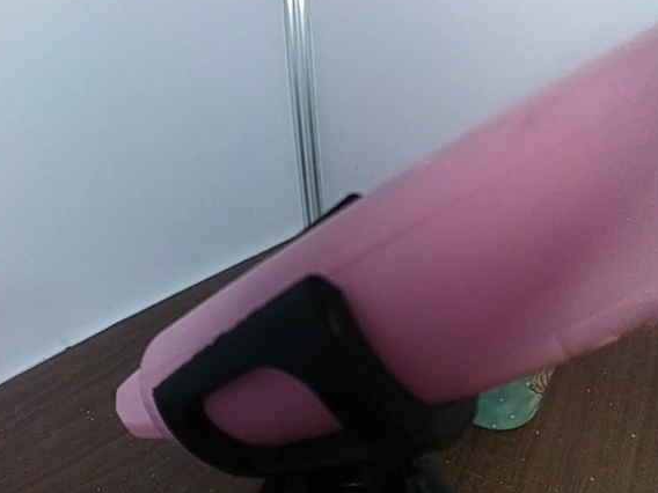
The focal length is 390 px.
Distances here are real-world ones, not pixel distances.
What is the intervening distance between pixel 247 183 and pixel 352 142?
19.4cm

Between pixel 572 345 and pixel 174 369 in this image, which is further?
pixel 174 369

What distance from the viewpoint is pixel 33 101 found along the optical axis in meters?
0.357

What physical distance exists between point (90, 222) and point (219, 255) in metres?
0.219

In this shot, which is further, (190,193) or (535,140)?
(190,193)

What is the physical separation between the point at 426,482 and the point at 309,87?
0.693 meters

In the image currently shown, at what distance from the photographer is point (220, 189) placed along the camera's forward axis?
1.952ft

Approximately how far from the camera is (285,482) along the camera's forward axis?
0.212 feet

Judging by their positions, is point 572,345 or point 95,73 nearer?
point 572,345

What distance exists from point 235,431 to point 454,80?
0.557 metres

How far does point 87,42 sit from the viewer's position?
0.390 m

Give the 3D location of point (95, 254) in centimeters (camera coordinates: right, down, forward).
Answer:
(-31.0, 0.8, 45.6)

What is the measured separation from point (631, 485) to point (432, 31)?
0.583 metres

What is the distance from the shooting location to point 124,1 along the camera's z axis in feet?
1.345

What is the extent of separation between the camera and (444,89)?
521 millimetres

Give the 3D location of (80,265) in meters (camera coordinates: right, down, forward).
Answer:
(-0.326, 0.023, 0.441)

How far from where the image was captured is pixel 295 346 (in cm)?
4.4

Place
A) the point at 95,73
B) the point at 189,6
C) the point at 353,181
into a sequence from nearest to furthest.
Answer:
the point at 95,73, the point at 189,6, the point at 353,181

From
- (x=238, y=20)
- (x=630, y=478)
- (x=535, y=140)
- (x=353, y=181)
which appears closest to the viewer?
(x=535, y=140)

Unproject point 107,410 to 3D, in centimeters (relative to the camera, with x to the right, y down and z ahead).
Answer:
(-21.5, 15.5, 31.2)

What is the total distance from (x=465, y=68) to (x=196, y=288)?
1.626 feet

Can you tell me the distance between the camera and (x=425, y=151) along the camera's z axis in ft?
1.890

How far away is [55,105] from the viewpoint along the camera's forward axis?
380mm
